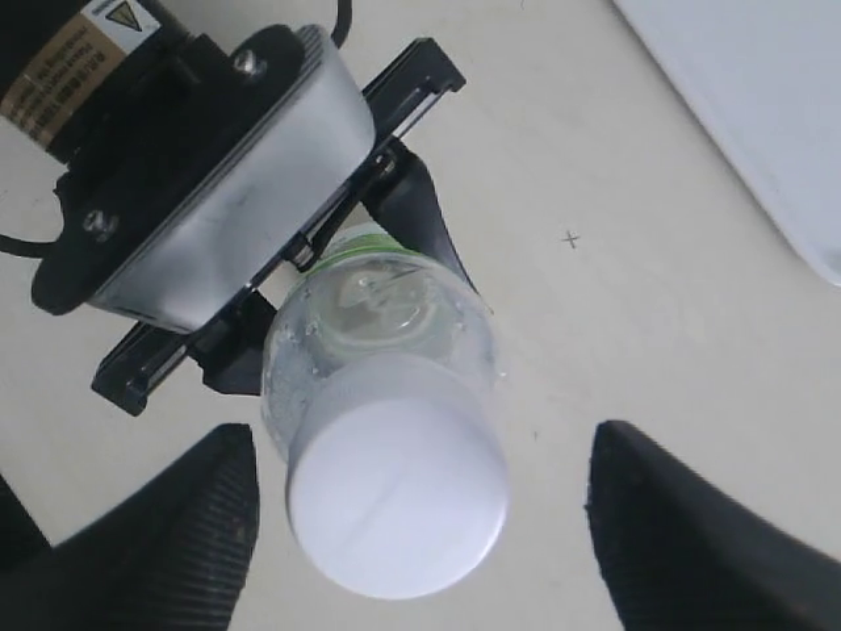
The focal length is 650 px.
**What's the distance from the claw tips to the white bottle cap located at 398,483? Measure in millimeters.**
7 millimeters.

